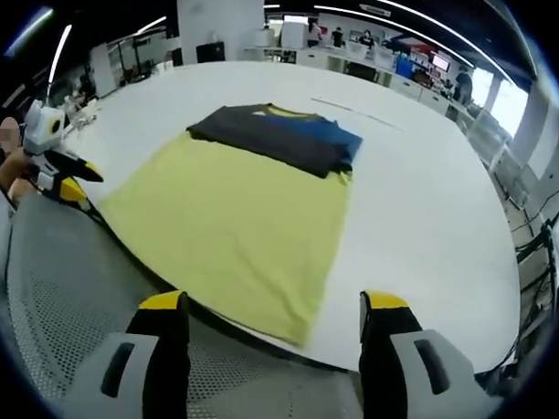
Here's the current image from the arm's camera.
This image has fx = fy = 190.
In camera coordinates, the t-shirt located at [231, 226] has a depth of 226 mm.
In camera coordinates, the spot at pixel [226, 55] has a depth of 2028 mm.
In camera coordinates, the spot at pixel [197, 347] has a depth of 148 mm.
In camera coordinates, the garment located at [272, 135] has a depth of 349 mm.
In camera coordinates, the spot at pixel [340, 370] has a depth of 133 mm.
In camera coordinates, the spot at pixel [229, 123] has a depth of 376 mm.
